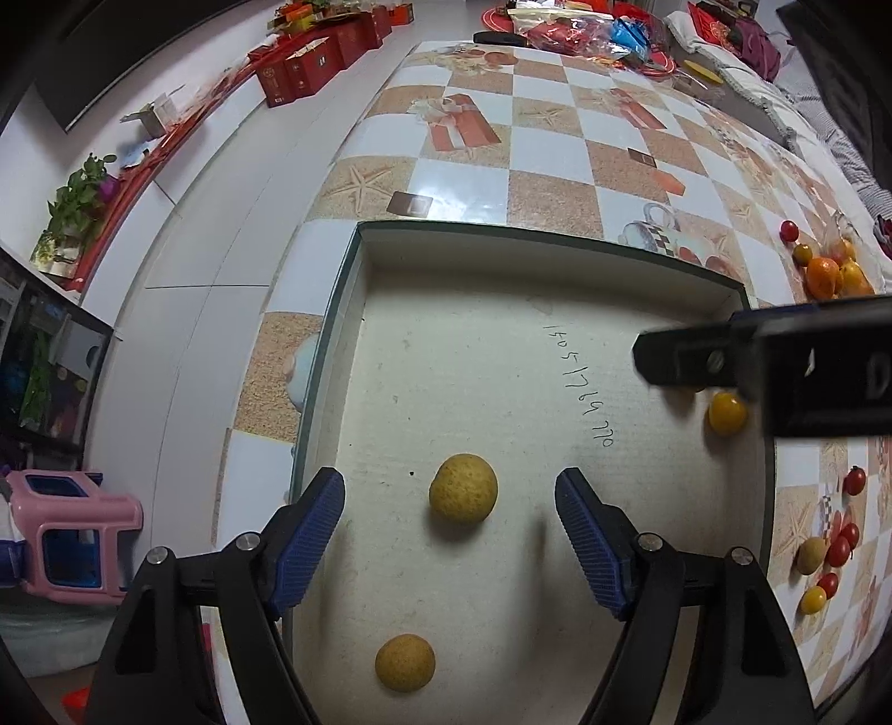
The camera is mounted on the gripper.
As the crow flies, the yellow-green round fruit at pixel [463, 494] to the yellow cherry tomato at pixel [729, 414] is fourteen centimetres.
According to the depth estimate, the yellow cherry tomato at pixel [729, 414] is thirteen centimetres from the camera.
